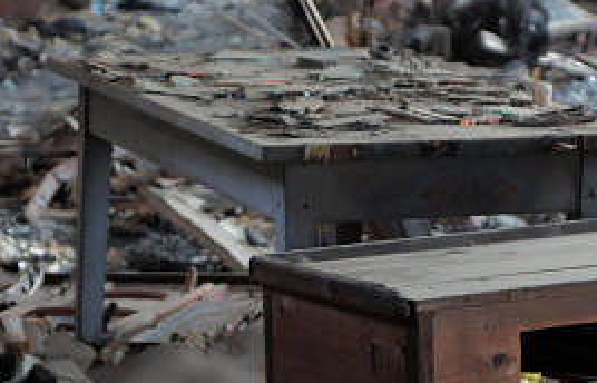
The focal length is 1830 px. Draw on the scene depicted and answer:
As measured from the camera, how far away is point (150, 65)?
620 centimetres

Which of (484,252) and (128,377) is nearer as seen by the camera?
(484,252)

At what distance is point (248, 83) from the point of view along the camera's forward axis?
18.8 ft

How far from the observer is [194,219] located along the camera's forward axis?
793 cm

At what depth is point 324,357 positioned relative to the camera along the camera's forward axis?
357 centimetres

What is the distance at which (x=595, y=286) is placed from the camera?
3.45 m

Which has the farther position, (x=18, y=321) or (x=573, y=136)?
(x=18, y=321)

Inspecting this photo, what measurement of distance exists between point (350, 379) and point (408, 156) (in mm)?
1195

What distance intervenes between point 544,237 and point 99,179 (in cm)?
291

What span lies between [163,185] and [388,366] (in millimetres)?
5371

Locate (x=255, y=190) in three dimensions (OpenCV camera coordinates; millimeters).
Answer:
(-112, -3, 4761)

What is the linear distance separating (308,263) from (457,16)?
8.95 meters

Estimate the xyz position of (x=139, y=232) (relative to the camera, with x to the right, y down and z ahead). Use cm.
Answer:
(-72, 19, 828)

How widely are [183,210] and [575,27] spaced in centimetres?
554

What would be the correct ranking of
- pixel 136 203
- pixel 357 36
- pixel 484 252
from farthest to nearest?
pixel 357 36, pixel 136 203, pixel 484 252

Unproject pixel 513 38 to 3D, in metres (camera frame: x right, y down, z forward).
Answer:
(1.46, -1.04, 12.38)

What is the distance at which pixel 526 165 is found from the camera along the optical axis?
15.4ft

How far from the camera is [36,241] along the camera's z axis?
7998 millimetres

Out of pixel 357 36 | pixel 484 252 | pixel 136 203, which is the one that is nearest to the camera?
pixel 484 252

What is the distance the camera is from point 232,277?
7.13 m

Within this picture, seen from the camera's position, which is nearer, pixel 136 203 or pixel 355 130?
pixel 355 130

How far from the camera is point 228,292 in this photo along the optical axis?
22.6ft

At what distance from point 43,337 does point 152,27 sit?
297 inches
